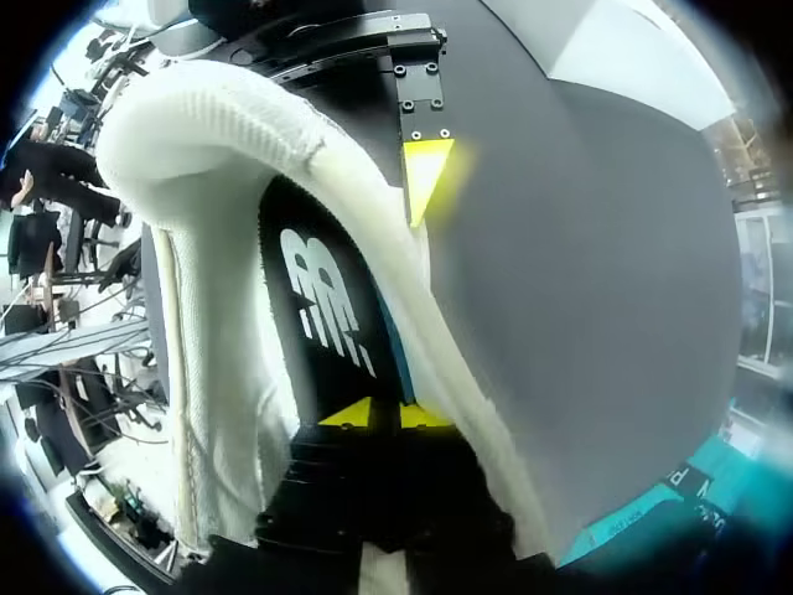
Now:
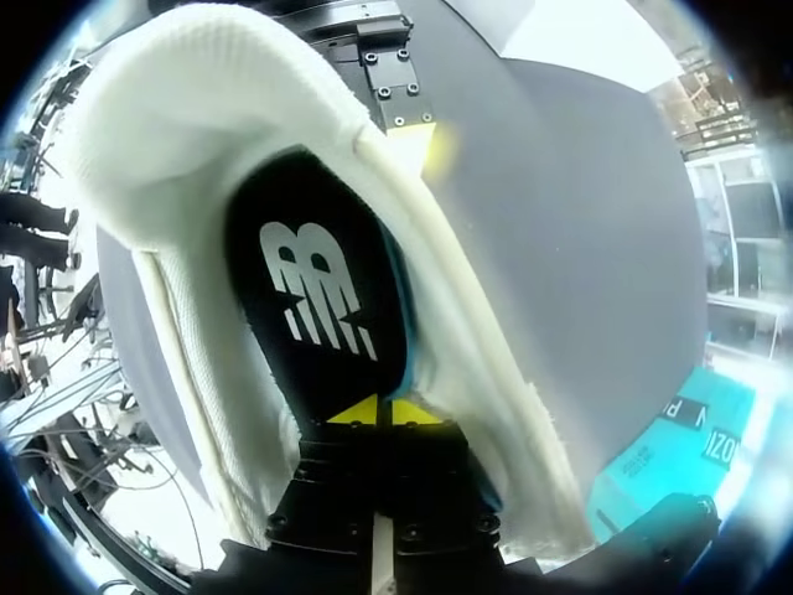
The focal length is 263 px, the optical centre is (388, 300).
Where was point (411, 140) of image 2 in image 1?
[427, 155]
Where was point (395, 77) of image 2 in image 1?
[421, 91]
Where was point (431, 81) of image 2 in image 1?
[462, 96]
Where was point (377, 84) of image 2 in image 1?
[402, 97]
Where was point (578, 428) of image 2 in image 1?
[565, 472]
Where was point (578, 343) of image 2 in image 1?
[580, 385]
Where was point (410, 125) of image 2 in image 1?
[427, 140]
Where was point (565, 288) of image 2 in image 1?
[576, 324]
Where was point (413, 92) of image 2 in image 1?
[436, 107]
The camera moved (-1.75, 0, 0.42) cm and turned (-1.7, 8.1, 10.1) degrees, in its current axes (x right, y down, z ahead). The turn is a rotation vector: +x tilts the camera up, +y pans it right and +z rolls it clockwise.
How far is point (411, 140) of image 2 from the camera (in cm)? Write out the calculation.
Same point in image 1: (427, 155)
Lens distortion: too large to triangulate
Depth by eye: about 8.7 cm
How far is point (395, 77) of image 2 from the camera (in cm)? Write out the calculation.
Same point in image 1: (421, 91)
Lens distortion: too large to triangulate
Depth by eye: about 8.0 cm
